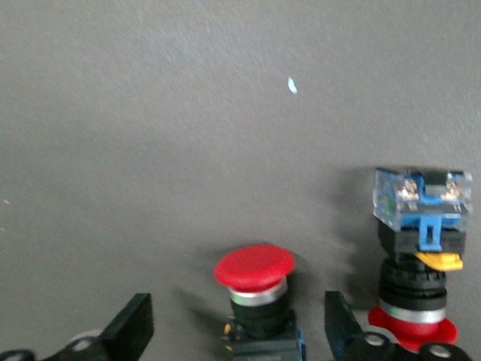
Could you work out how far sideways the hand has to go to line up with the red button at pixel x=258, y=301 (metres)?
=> right 0.010m
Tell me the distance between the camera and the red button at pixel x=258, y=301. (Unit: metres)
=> ~0.145m
